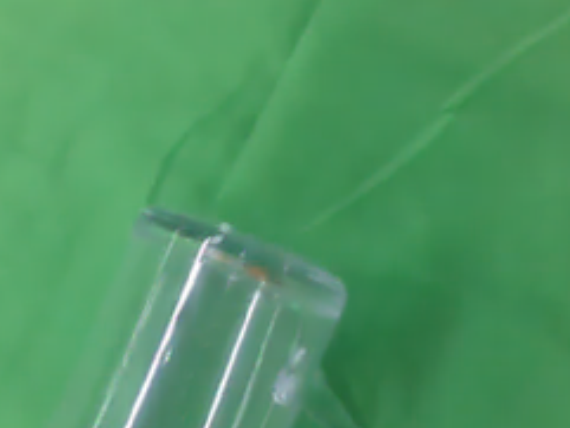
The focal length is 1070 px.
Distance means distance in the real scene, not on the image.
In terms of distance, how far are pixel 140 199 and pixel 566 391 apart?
16.4cm

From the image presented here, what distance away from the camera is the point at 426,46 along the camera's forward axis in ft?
1.24

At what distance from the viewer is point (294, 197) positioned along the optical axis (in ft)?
1.24

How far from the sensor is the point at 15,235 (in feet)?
1.24

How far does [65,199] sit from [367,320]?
11.6cm

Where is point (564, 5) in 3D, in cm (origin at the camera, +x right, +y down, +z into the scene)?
(9.6, -7.2, 37.9)

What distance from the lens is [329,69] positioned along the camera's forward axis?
0.38 metres

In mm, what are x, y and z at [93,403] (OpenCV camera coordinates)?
(-69, 68, 377)

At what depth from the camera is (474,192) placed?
0.38 meters

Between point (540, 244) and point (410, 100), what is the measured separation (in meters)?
0.07

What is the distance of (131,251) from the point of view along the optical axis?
1.238 feet

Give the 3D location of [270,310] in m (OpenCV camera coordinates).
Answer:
(-0.005, 0.034, 0.375)

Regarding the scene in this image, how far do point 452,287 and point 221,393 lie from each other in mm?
90

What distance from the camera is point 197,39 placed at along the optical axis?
37.7cm

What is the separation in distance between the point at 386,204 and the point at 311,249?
31 mm

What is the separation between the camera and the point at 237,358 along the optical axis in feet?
1.23

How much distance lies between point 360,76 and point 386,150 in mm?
27

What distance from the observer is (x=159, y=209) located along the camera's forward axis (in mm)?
377
